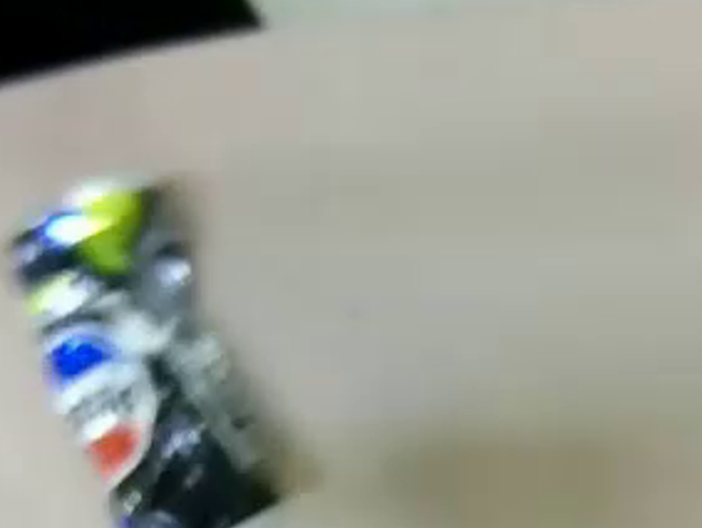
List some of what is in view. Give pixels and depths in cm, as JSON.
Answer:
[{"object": "dark can", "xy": [140, 378], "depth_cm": 24.6}]

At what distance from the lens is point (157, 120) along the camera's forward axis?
0.295m

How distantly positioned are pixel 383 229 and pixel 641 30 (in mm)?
107

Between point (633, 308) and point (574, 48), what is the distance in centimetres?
8.5

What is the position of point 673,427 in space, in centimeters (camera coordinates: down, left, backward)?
(4.9, -10.1, -26.9)

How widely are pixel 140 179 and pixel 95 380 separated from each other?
0.254ft

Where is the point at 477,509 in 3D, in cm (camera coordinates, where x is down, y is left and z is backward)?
(7.6, -4.0, -27.4)

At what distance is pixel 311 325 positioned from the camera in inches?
11.19

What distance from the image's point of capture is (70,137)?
0.980 feet

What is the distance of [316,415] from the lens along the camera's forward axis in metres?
0.282

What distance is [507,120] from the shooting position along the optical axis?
283mm

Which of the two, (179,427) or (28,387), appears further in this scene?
(28,387)

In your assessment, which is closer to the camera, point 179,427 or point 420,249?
point 179,427

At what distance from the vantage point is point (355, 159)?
11.29 inches

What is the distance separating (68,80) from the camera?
0.301m

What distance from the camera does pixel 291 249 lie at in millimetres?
287

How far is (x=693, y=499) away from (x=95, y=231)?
0.651 feet

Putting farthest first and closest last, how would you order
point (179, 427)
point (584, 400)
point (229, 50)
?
point (229, 50) > point (584, 400) > point (179, 427)
